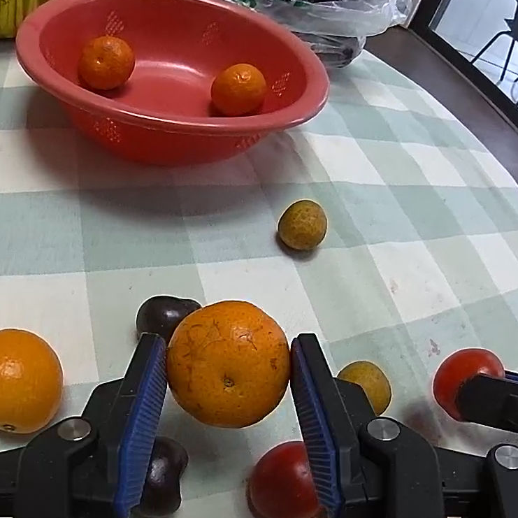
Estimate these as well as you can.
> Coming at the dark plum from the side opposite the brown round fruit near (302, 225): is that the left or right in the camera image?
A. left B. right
A.
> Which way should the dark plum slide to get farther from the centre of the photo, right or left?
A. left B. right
A.
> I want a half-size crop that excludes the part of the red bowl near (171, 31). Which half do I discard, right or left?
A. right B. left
B.
